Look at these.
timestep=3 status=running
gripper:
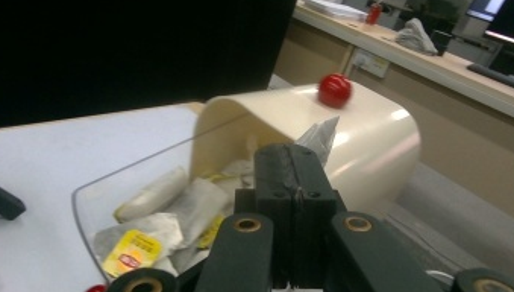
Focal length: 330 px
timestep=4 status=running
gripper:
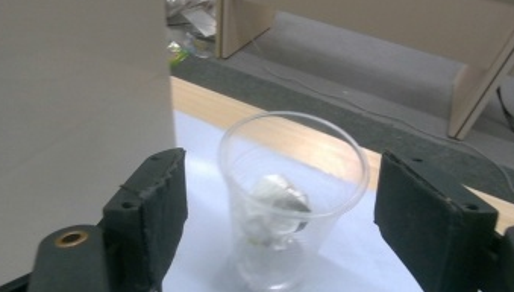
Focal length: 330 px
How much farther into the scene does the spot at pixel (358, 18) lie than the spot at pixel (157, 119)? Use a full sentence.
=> The distance from the camera to the spot at pixel (358, 18) exceeds that to the spot at pixel (157, 119) by 1127 mm.
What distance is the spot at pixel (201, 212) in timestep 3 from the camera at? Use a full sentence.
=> Looking through the camera, the spot at pixel (201, 212) in timestep 3 is about 229 mm away.
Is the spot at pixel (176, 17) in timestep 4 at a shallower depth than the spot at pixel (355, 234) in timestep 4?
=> no
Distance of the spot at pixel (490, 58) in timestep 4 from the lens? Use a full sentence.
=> Looking through the camera, the spot at pixel (490, 58) in timestep 4 is about 1205 mm away.
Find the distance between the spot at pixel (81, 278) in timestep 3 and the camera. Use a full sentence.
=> From the lens, the spot at pixel (81, 278) in timestep 3 is about 301 mm away.
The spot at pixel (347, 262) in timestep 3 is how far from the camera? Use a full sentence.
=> The spot at pixel (347, 262) in timestep 3 sits 64 mm from the camera.
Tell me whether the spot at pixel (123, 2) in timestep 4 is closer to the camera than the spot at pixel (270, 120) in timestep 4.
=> yes
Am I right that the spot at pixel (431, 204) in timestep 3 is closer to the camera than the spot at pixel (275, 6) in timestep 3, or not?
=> no
